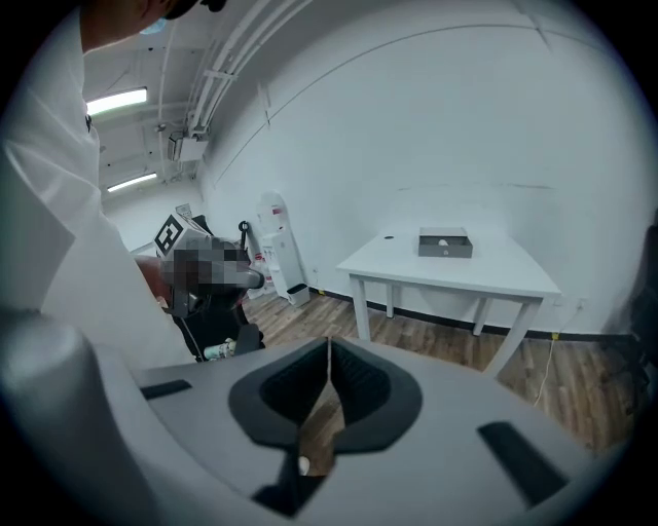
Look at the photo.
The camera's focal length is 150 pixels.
Looking at the point at [266, 232] and the box at pixel [460, 248], what sits nearer the lens is the box at pixel [460, 248].
Depth comparison of the point at [250, 150] and the point at [443, 264]: the farther is the point at [250, 150].
The actual distance between the point at [408, 324] and the box at pixel [460, 248] is close to 85.1 cm.
Looking at the point at [239, 154] and the point at [408, 324], the camera sits closer to the point at [408, 324].
